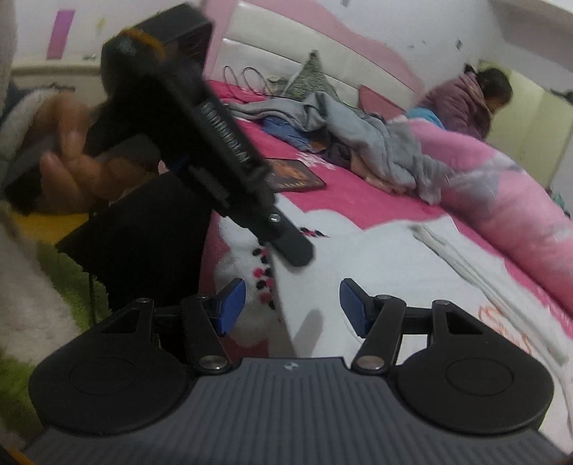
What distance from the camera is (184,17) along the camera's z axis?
0.12 m

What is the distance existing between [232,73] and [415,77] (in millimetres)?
1315

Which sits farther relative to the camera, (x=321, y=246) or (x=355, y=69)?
(x=355, y=69)

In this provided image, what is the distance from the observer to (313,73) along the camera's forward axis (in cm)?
100.4

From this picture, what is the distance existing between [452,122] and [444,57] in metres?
1.31

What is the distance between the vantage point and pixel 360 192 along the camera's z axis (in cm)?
49.9

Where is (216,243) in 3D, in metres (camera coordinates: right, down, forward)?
(-0.083, 0.021, 0.290)

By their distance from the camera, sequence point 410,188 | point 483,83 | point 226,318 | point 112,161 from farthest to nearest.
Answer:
1. point 483,83
2. point 410,188
3. point 112,161
4. point 226,318

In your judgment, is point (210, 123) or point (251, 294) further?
point (251, 294)

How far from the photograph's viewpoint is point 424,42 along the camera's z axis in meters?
1.42

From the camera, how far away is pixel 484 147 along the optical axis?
0.65 meters

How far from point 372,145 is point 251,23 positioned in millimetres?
851

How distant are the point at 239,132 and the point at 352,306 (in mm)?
95

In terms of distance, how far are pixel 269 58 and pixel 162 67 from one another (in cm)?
115.7

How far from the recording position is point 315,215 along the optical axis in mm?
335

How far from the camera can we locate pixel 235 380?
0.05 metres

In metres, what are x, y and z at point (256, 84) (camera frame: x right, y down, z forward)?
(-0.151, -0.613, 1.055)

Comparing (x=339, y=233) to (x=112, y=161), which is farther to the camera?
(x=339, y=233)

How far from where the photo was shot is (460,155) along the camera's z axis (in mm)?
671

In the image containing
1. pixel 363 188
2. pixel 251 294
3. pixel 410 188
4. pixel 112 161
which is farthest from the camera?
pixel 410 188

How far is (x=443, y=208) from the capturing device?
2.411ft

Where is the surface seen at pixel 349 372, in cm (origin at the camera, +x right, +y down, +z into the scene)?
(1.4, 3.4, 5.4)

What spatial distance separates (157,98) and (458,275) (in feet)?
1.44
